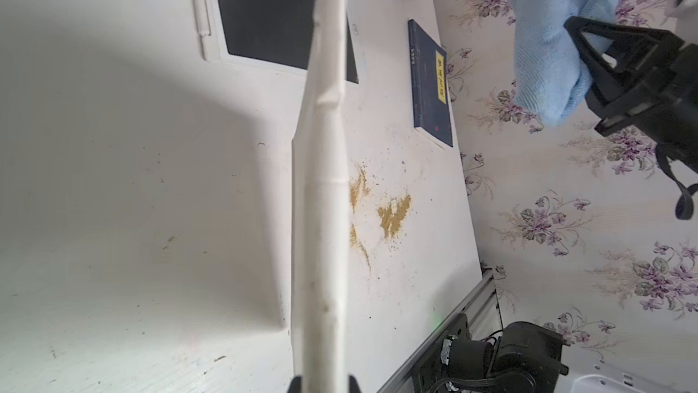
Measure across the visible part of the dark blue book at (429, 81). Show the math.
Physical size ≈ 18.1 cm
Edge pixels: (426, 33), (433, 136)
Apparent size = sqrt((433 - 426)^2 + (136 - 33)^2) = 103 px
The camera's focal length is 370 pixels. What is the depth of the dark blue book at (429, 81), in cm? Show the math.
Distance = focal length * physical size / apparent size = 370 * 18.1 / 103 = 65.0 cm
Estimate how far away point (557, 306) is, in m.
0.742
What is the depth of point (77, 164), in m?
0.212
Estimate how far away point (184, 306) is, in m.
0.250
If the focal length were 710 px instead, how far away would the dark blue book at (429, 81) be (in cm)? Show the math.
Distance = focal length * physical size / apparent size = 710 * 18.1 / 103 = 124.8 cm
